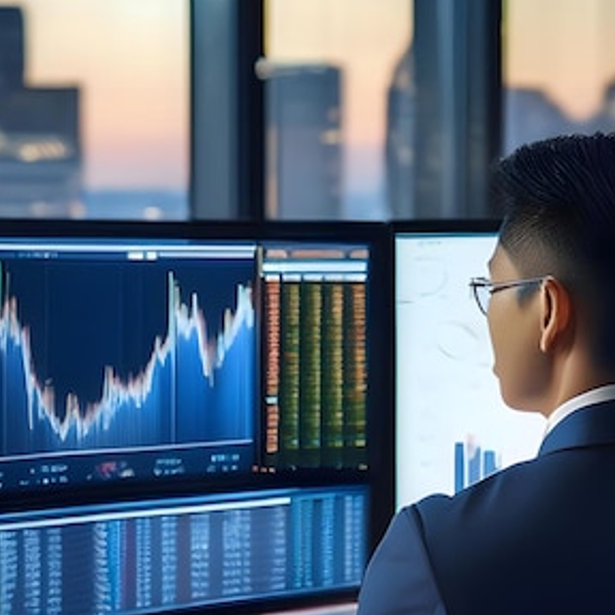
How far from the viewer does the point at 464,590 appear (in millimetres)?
1352

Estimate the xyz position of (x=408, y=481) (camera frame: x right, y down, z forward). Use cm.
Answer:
(13, 23, 231)

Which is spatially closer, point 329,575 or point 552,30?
point 329,575

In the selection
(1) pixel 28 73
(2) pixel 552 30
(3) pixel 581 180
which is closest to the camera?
(3) pixel 581 180

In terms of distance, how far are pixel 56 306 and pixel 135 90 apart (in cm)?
109

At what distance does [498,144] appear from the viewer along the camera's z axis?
3420 millimetres

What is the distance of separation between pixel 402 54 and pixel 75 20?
692mm

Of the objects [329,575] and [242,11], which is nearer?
[329,575]

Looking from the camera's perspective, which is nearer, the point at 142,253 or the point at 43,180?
the point at 142,253

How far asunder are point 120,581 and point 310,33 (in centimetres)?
147

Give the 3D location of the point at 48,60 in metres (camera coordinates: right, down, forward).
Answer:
(-0.43, -0.41, 2.93)

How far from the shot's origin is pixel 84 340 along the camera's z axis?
2046mm

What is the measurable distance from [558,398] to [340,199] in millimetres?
1798

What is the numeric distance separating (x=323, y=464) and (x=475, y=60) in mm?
1378

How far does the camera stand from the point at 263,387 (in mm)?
2210

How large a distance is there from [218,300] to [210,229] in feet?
0.29

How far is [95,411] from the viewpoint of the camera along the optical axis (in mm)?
2059

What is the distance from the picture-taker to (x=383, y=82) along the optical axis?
11.0ft

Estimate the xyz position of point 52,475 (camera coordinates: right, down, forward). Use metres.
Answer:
(-0.30, 0.19, 2.02)

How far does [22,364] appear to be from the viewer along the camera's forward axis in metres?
2.01

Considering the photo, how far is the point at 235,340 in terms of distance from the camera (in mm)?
2183

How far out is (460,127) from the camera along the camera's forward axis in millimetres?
3397

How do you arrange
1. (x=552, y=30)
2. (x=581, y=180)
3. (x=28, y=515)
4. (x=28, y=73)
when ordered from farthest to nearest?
(x=552, y=30) → (x=28, y=73) → (x=28, y=515) → (x=581, y=180)
